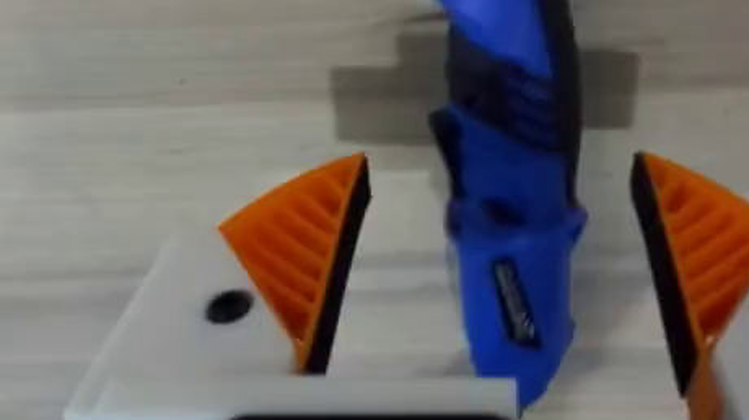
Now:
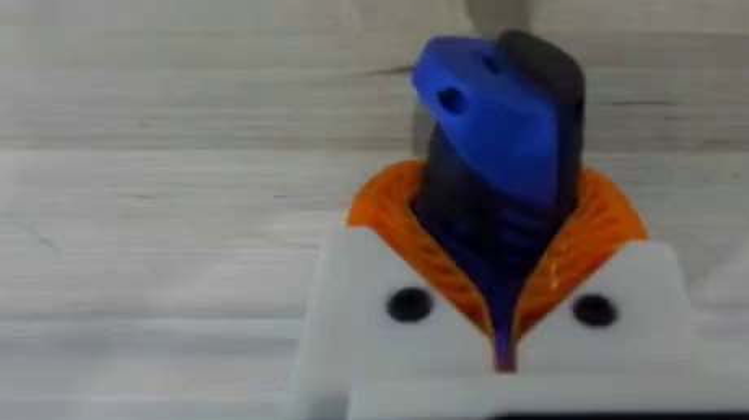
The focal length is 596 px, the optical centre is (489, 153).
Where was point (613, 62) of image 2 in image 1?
[607, 5]
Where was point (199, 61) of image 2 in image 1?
[231, 15]
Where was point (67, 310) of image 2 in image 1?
[104, 268]
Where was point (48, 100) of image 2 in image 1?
[92, 58]
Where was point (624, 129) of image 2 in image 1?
[620, 69]
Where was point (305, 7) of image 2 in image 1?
out of view
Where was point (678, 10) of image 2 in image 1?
out of view
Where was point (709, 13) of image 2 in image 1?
out of view
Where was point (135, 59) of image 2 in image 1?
[173, 16]
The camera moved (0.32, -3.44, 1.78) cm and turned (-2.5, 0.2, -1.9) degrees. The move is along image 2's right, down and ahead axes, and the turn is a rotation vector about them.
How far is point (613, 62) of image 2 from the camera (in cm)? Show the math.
Match in image 1: (607, 5)
Lens distortion: small
Corrected for the turn = (607, 5) rotated by (2.5, -0.2, 1.9) degrees = (612, -19)
Disparity in y = -19 - 62 = -81 px
Pixels from centre = -19 - 153 = -172 px
Depth = (focal length * move down - pixels from centre * move ahead) / disparity = (596 * (-3.44) - (-172) * 1.78) / (-81) = (-2050.24 - (-306.16)) / (-81) = -1744.08 / (-81) = 21.5 cm
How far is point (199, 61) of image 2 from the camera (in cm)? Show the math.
Match in image 1: (231, 15)
Lens distortion: small
Corrected for the turn = (231, 15) rotated by (2.5, -0.2, 1.9) degrees = (231, -22)
Disparity in y = -22 - 61 = -83 px
Pixels from centre = -22 - 153 = -175 px
Depth = (focal length * move down - pixels from centre * move ahead) / disparity = (596 * (-3.44) - (-175) * 1.78) / (-83) = (-2050.24 - (-311.5)) / (-83) = -1738.74 / (-83) = 20.9 cm
